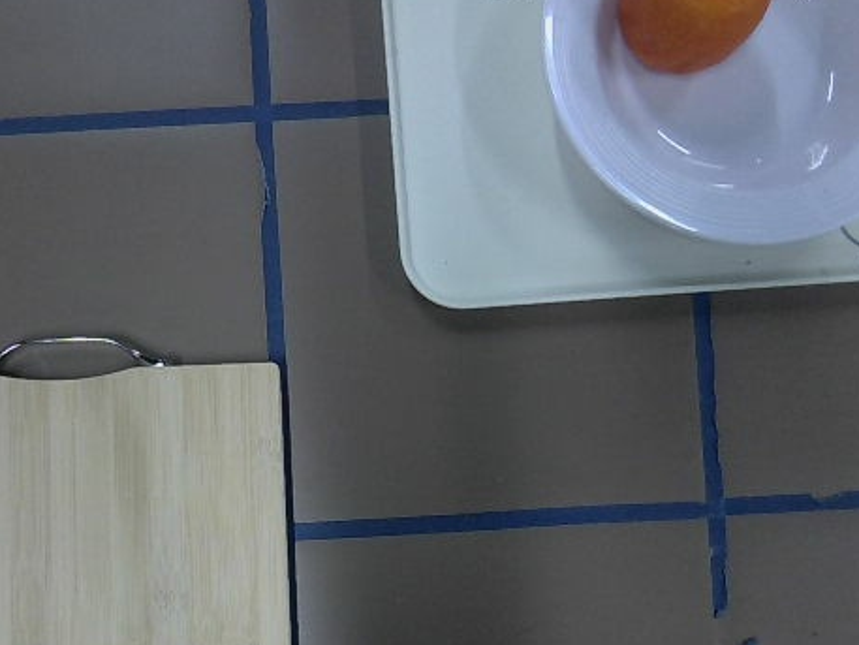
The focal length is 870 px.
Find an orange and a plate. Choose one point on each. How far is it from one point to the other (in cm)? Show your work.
Orange: at (694, 15), depth ≈ 43.6 cm
Plate: at (799, 162), depth ≈ 49.3 cm
Offset in the image plane ≈ 10.0 cm
Depth offset = 49.3 − 43.6 = 5.7 cm
Total distance = √(offset in the image plane² + depth offset²) = √(10.0² + 5.7²) = 11.5 cm
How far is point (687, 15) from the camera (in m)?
0.437
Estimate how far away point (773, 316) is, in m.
0.489
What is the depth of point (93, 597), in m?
0.471
